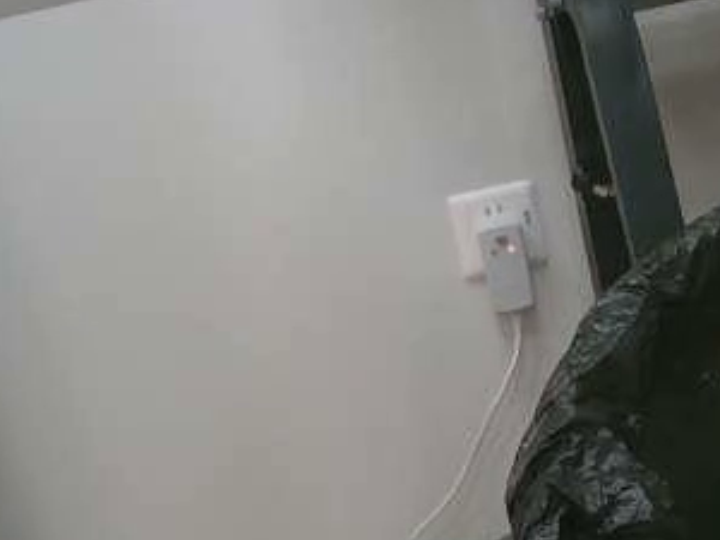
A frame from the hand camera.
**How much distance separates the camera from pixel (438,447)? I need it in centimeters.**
Approximately 97.6 centimeters.

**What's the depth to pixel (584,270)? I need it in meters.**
0.939 meters or so.

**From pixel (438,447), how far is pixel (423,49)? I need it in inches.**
Approximately 15.7 inches.

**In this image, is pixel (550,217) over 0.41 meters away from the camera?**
Yes

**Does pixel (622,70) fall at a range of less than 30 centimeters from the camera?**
No

